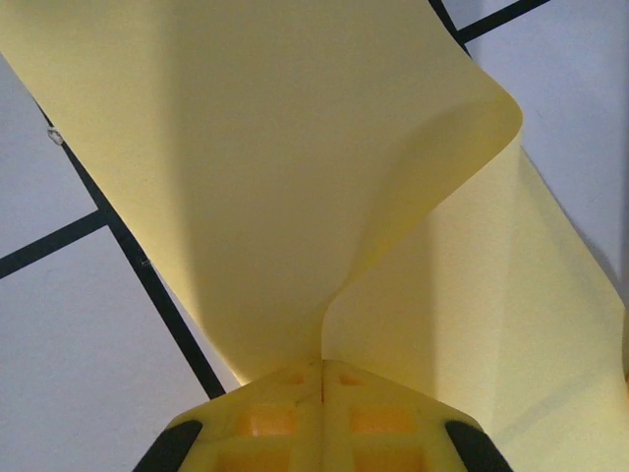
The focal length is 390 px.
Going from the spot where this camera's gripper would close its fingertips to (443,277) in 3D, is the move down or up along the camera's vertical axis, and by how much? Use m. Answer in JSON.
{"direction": "up", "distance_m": 0.024}

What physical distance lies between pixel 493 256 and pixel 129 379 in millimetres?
96

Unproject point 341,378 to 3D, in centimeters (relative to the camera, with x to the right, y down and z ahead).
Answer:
(0.6, 2.9, 8.1)

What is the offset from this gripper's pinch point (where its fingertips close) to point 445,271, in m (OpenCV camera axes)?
(0.033, -0.026, 0.006)

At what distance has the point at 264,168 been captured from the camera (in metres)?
0.093

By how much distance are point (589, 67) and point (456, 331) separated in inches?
3.46

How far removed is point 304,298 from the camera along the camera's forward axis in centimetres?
9.3

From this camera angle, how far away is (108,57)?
3.50 inches

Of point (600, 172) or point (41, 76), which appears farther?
point (600, 172)

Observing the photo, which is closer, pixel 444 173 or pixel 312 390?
pixel 312 390

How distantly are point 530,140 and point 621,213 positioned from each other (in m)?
0.036

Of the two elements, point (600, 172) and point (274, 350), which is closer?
point (274, 350)

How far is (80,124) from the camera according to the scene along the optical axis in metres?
0.088

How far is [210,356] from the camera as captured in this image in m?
0.092

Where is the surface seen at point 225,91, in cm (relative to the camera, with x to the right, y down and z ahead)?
(-2.1, -3.5, 9.2)

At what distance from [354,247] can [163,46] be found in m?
0.066

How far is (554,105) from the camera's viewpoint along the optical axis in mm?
111

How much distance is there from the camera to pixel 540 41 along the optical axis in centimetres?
11.1

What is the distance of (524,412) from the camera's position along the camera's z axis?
4.13 inches

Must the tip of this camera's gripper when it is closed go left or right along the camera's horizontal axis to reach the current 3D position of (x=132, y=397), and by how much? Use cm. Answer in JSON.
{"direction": "left", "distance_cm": 4.3}

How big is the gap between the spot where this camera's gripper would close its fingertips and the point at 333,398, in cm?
2.3

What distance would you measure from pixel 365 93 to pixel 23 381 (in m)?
0.104

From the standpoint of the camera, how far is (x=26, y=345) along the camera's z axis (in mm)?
85

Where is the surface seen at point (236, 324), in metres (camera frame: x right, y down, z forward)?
(-0.018, 0.020, 0.091)

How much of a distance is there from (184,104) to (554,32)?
10.6 cm
